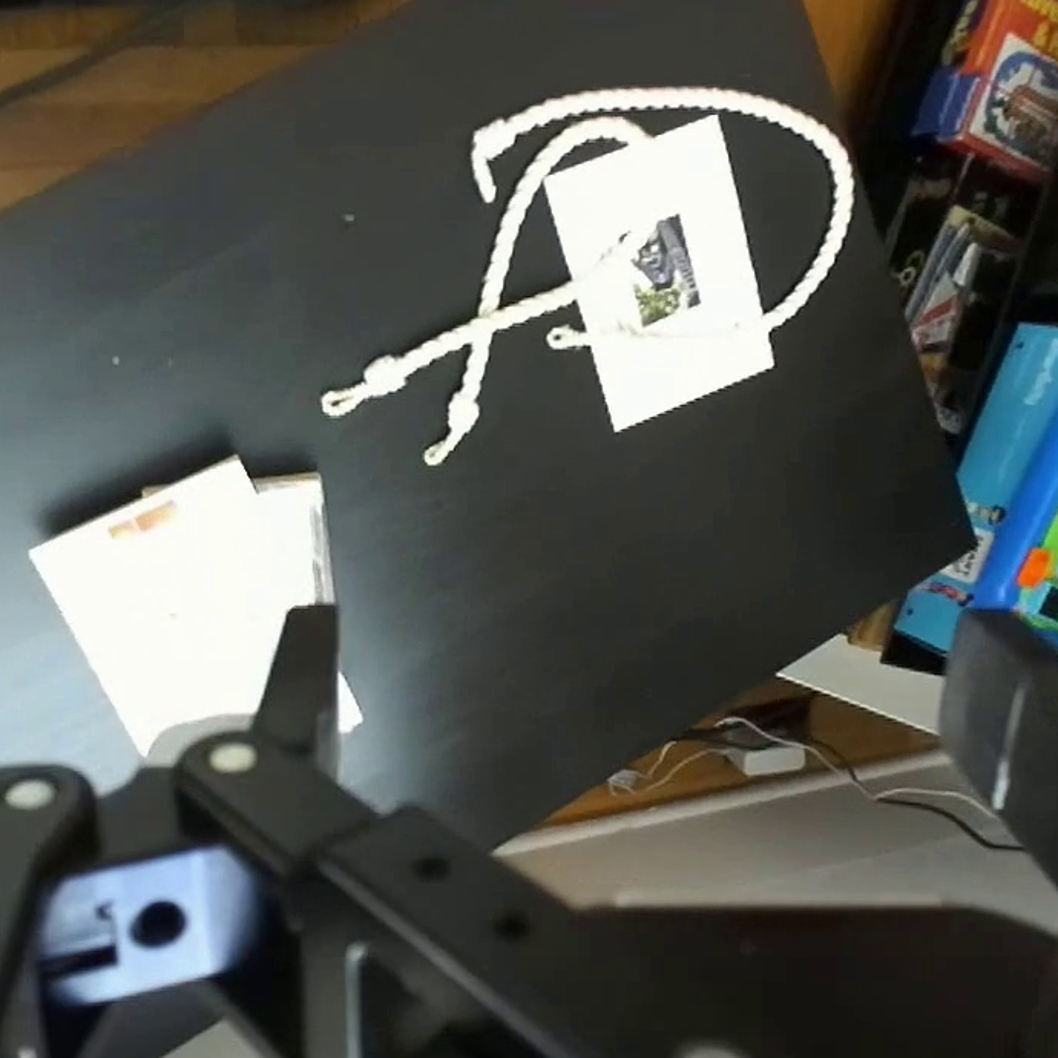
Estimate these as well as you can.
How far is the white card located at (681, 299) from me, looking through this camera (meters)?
The white card located at (681, 299) is at a depth of 0.776 m.
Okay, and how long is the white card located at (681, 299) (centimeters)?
Judging from the image, the white card located at (681, 299) is about 17.8 cm long.
